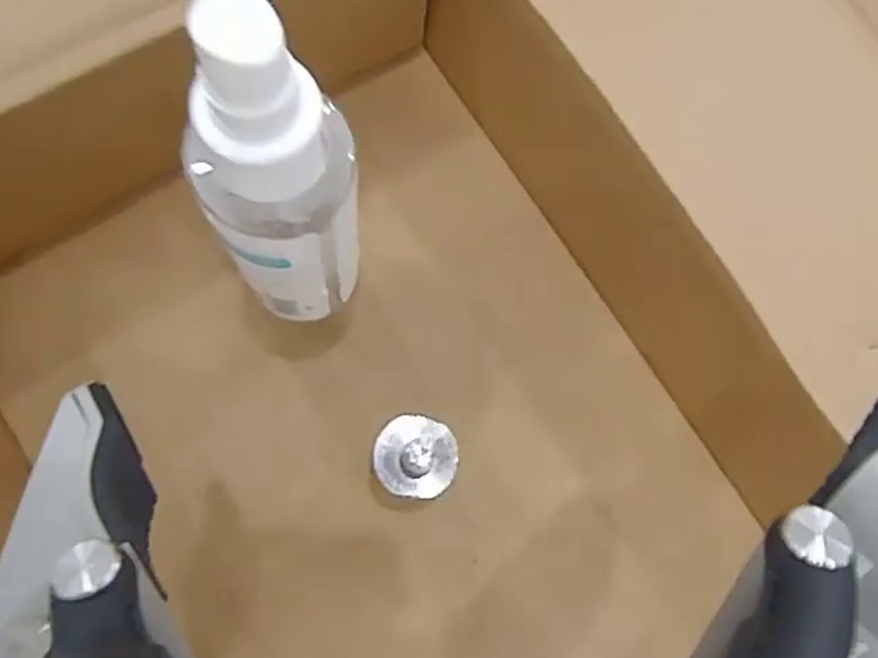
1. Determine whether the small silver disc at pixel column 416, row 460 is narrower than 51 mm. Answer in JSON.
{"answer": true}
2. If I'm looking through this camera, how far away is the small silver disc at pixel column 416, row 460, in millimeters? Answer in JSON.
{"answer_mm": 233}
